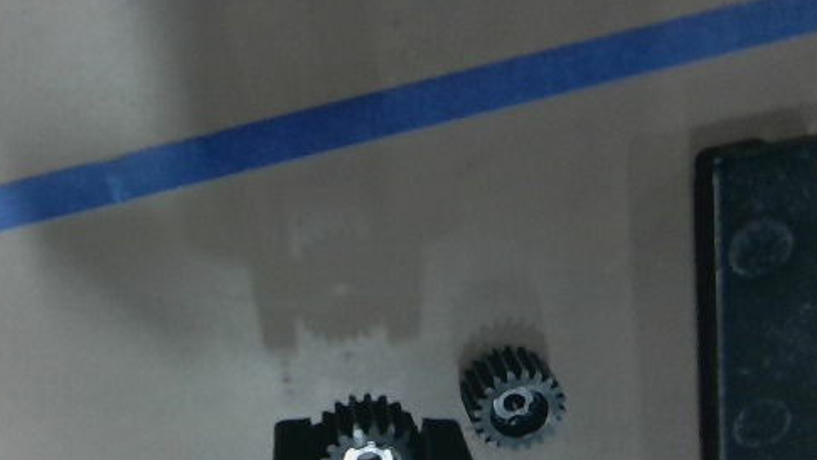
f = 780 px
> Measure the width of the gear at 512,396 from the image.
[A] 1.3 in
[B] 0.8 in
B
